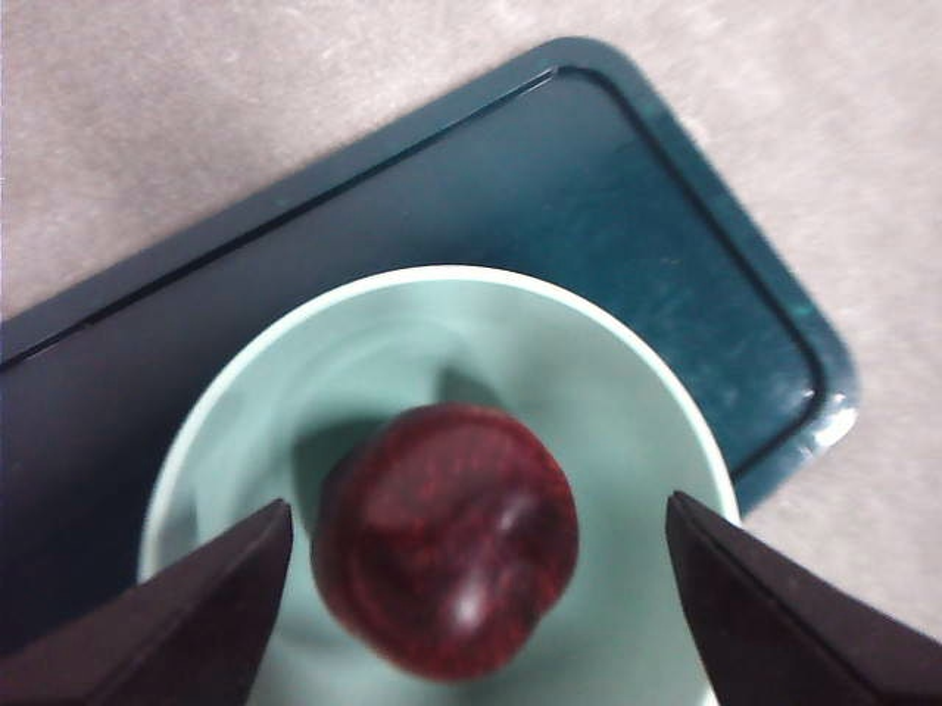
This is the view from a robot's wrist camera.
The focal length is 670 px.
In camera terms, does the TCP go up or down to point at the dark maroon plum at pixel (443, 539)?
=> Down from the camera's view.
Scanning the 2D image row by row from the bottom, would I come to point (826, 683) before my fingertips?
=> Yep.
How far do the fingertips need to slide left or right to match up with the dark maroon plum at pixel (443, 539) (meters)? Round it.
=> Close to 0.01 metres left.
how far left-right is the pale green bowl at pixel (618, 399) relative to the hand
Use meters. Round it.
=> Approximately 0.03 metres right.
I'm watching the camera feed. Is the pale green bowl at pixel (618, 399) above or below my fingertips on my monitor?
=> In the picture, the pale green bowl at pixel (618, 399) is above the fingertips.
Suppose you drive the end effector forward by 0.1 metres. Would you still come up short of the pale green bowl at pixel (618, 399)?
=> nope
